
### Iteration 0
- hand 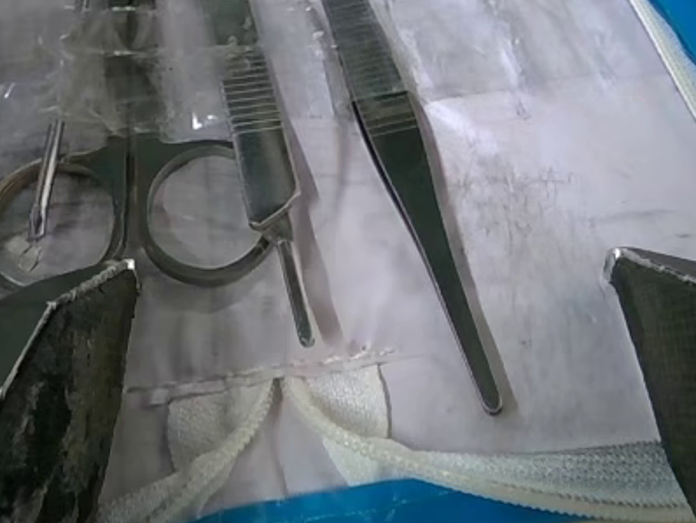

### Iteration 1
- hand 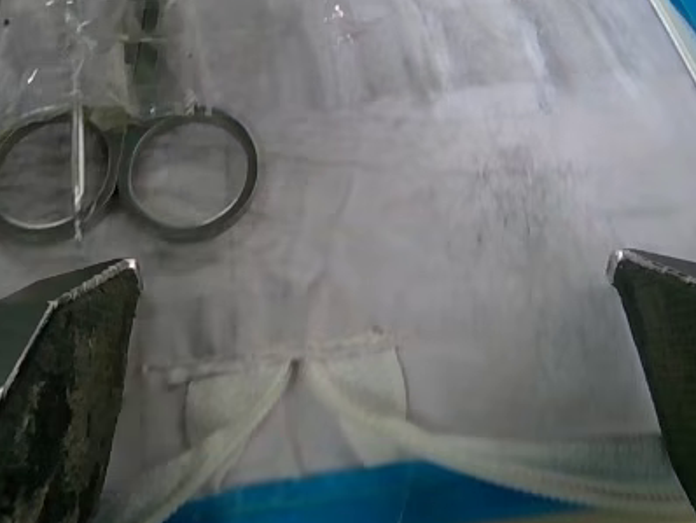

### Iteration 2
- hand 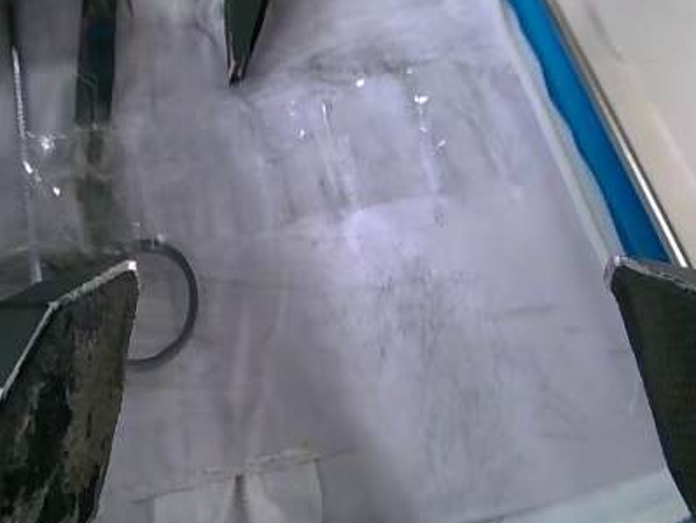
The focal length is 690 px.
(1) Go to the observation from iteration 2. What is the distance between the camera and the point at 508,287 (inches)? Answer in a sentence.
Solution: I'd say 5.9 inches.
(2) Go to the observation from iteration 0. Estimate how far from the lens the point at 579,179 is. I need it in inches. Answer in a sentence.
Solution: It's roughly 4.8 inches from the lens.
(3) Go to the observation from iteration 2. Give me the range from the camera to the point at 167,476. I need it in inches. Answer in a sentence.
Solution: The depth is 5.0 inches.
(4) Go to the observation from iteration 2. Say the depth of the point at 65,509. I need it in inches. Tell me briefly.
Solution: Depth: 2.7 inches.
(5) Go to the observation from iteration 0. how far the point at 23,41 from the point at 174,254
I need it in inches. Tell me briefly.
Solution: Somewhere around 2.2 inches.
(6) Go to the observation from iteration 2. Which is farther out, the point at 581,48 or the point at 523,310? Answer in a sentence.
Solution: I think the point at 581,48.
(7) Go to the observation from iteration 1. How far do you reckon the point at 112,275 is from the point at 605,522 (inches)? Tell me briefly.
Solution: Estimated: 2.8 inches.
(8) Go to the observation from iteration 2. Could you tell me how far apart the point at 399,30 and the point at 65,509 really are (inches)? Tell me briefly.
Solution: Roughly 5.6 inches.
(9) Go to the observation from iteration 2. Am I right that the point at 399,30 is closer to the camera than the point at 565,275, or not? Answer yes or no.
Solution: No
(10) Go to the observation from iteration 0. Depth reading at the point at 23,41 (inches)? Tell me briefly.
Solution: Approximately 5.0 inches.
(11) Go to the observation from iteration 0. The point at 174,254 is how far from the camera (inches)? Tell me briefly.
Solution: Somewhere near 4.4 inches.
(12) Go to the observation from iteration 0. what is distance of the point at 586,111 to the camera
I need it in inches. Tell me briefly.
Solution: 5.2 inches, roughly.
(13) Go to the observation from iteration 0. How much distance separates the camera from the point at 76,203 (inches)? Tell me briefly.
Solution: Around 4.5 inches.
